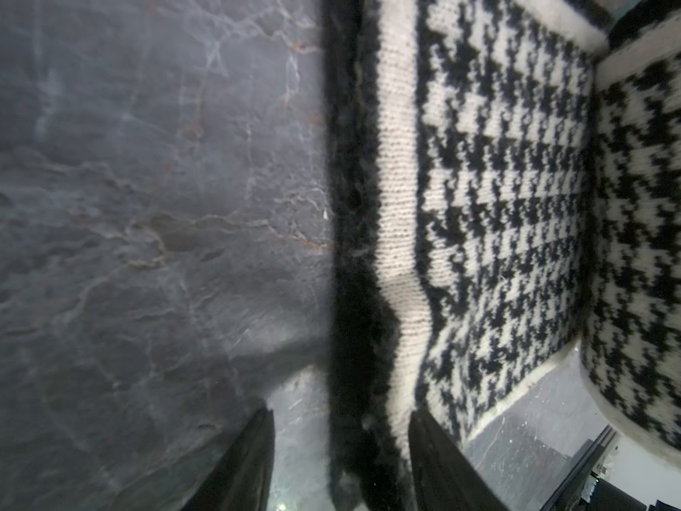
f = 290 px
As for the point at x=240, y=175 and the point at x=667, y=347, the farther away is the point at x=667, y=347.
As for the point at x=238, y=55 and the point at x=496, y=159, the farther away is the point at x=496, y=159.
As for the point at x=14, y=443 and the point at x=502, y=77, the farther away is the point at x=502, y=77.
